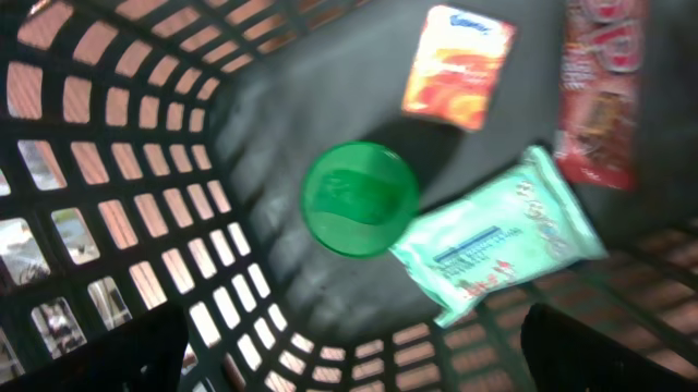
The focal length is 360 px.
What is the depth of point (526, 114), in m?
0.256
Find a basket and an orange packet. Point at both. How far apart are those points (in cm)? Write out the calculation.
Basket: at (180, 99), depth ≈ 24.3 cm
Orange packet: at (466, 39), depth ≈ 22.8 cm
Gap in the image plane ≈ 19.5 cm
Depth gap = 24.3 - 22.8 = 1.5 cm
Distance = sqrt(gap in the image plane^2 + depth gap^2) = sqrt(19.5^2 + 1.5^2) = 19.6 cm
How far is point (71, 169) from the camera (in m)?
0.167
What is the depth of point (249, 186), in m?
0.285
